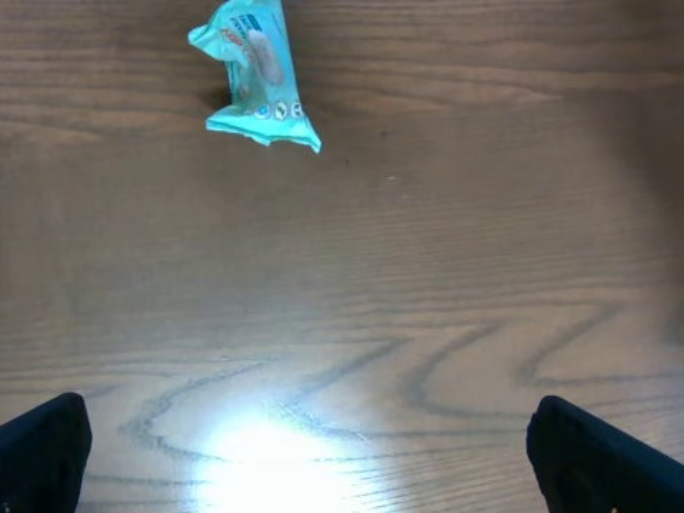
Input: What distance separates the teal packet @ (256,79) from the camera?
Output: 31.2 cm
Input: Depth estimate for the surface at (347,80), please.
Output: 36.7 cm
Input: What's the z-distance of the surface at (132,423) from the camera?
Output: 32.3 cm
